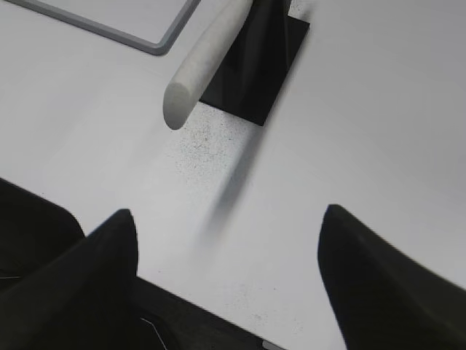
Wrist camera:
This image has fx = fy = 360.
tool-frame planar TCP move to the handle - 1 inch to the left, 1 inch up
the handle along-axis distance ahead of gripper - 5 inches
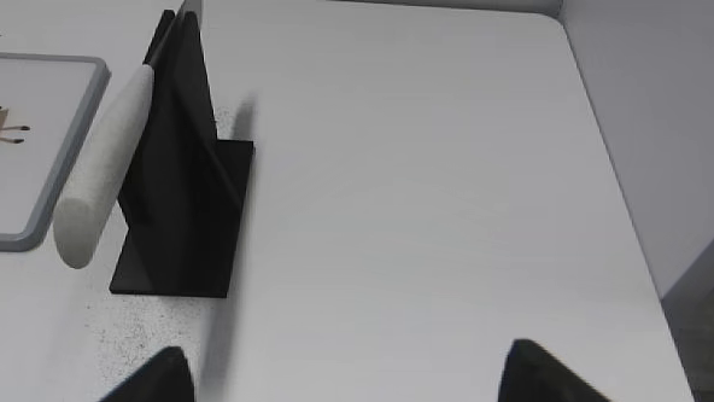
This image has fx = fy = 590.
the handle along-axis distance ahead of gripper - 6 inches
